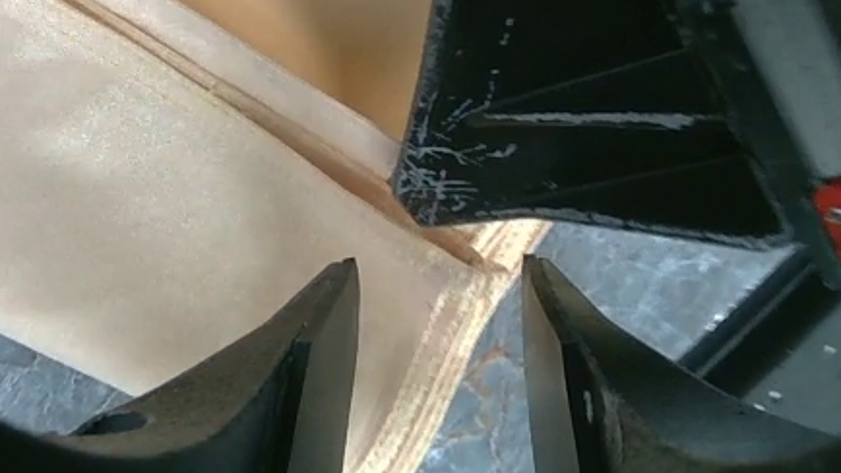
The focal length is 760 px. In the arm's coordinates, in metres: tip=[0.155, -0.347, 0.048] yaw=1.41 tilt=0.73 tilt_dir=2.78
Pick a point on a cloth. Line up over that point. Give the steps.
Cloth: at (62, 152)
Where the gripper would land: (421, 251)
Error right in the image ~ -0.076 m
Error up in the image ~ 0.024 m
Image right, in the arm's axes = (cos(yaw), sin(yaw)) = (cos(1.41), sin(1.41)) = (0.160, 0.987)
Image up, in the arm's axes = (-sin(yaw), cos(yaw)) = (-0.987, 0.160)
Move = error right * image right + error up * image up = -0.076 * (0.160, 0.987) + 0.024 * (-0.987, 0.160) = (-0.036, -0.071) m
Goal = tip + move = (0.155, -0.347) + (-0.036, -0.071) = (0.119, -0.418) m
Length of the move = sqrt((-0.036)**2 + (-0.071)**2) = 0.080 m
Lined up already (within 0.02 m)? 0.080 >= 0.02, so no
